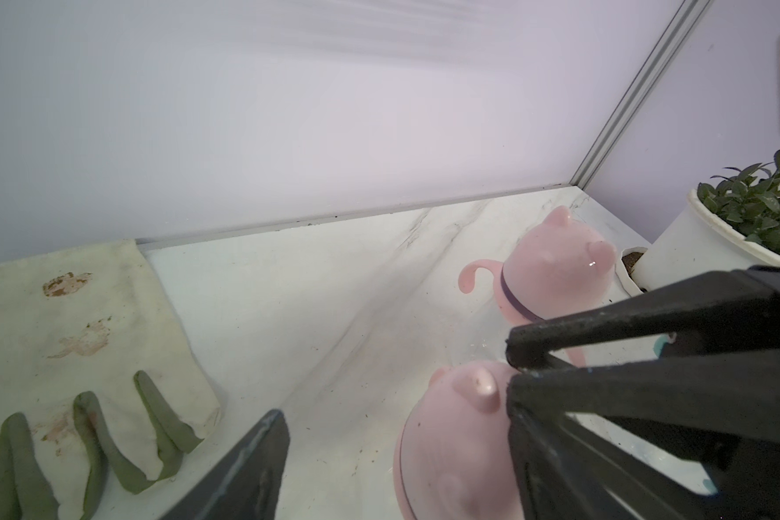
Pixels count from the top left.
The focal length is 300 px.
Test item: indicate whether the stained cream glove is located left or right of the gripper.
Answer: left
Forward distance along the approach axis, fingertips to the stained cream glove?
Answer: about 10.5 centimeters
